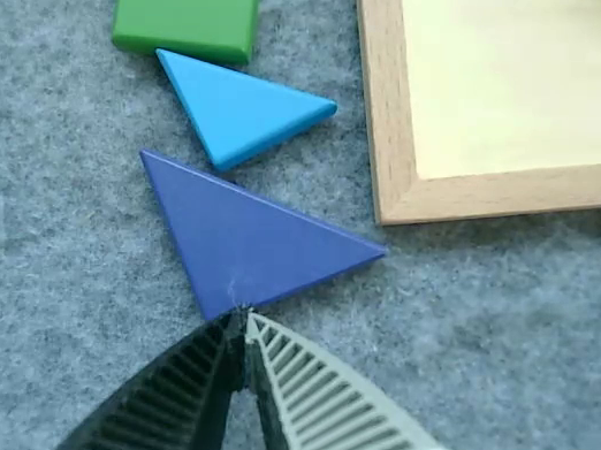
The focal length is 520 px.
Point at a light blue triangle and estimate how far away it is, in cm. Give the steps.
Pixel: (241, 113)
Endpoints: (219, 169), (248, 75)
Apparent size = √((248 − 219)² + (169 − 75)²) = 98 px
Physical size ≈ 2.5 cm
Depth = focal length × physical size / apparent size = 520 × 2.5 / 98 = 13.3 cm
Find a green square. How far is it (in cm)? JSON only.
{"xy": [188, 9], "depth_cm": 12.9}
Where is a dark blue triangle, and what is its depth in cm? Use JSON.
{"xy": [245, 241], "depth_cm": 12.4}
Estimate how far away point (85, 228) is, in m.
0.136
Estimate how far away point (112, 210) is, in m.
0.135
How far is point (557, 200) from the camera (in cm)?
12.1
